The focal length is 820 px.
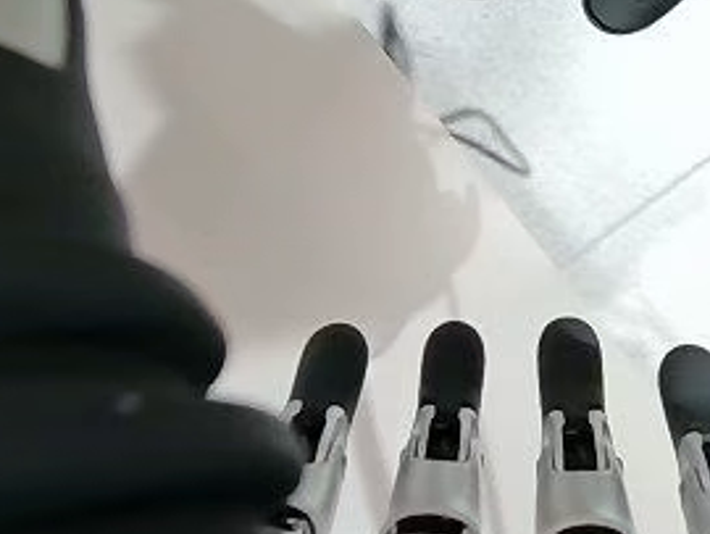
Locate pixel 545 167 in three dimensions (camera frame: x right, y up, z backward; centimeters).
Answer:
(14.3, 7.4, -60.3)

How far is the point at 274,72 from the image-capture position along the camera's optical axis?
0.33 meters

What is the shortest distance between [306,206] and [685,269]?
0.42 m

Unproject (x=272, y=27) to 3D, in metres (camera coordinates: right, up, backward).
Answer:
(-0.035, 0.104, -0.360)

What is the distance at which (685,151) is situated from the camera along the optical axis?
1.904ft

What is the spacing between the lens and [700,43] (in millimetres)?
566

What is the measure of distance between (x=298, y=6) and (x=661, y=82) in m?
0.30

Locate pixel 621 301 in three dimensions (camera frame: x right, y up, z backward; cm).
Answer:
(20.2, -2.7, -60.6)

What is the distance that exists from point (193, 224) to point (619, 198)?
0.46m

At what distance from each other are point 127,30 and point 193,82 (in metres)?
0.02

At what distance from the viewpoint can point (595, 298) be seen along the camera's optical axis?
24.04 inches

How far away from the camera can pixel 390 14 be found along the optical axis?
604 millimetres

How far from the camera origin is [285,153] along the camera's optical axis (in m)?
0.28

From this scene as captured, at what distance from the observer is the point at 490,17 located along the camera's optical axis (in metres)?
0.59

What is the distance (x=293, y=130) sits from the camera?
0.981 ft

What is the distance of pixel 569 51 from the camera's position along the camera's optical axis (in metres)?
0.58
